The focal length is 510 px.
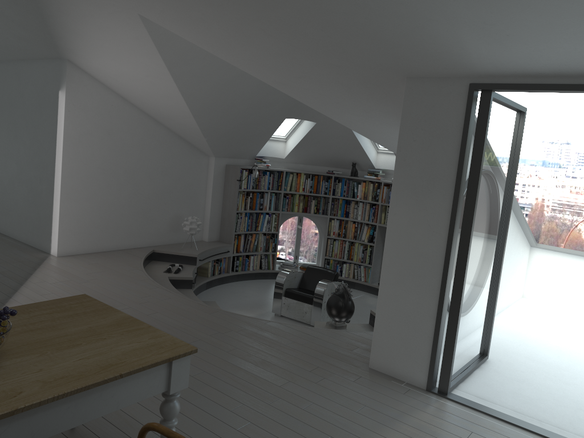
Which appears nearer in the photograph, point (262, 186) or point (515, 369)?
point (515, 369)

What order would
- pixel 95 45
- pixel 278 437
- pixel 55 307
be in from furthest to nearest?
pixel 95 45 → pixel 278 437 → pixel 55 307

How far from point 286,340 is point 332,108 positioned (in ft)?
7.63

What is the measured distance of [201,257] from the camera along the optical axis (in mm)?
7976

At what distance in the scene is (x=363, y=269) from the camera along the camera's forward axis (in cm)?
927

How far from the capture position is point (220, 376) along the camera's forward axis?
390 cm

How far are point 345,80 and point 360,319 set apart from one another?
4.33 m

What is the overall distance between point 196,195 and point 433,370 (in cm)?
557

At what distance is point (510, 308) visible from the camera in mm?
6610

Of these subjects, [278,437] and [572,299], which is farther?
[572,299]

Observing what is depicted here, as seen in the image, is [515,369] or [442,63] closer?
[442,63]

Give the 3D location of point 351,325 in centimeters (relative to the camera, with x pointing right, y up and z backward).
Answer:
(69, -141, -585)

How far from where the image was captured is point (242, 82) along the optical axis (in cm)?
653

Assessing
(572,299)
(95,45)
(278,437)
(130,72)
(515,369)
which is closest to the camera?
(278,437)

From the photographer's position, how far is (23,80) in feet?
23.8

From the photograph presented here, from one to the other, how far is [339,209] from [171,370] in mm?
7226

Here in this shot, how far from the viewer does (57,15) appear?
17.4 ft

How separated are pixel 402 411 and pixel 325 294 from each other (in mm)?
3427

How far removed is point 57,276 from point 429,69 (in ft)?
15.6

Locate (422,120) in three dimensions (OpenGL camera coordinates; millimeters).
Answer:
(1031, 655, -3981)

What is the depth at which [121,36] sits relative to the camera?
5248 mm

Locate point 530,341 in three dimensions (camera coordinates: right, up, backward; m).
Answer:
(2.56, -1.48, -5.41)

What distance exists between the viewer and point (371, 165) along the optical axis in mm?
9196
